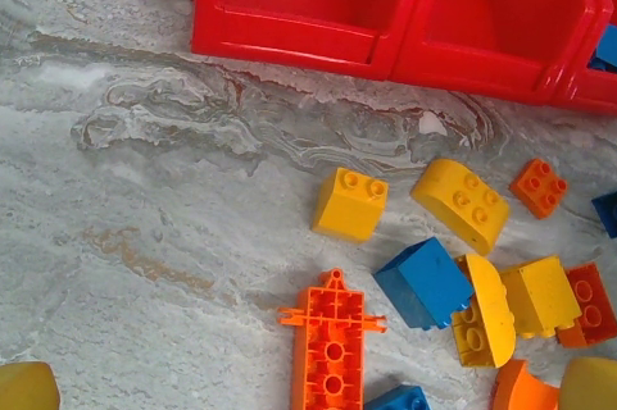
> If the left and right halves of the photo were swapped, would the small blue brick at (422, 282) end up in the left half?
Yes
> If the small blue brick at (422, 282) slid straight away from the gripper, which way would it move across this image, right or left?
Right
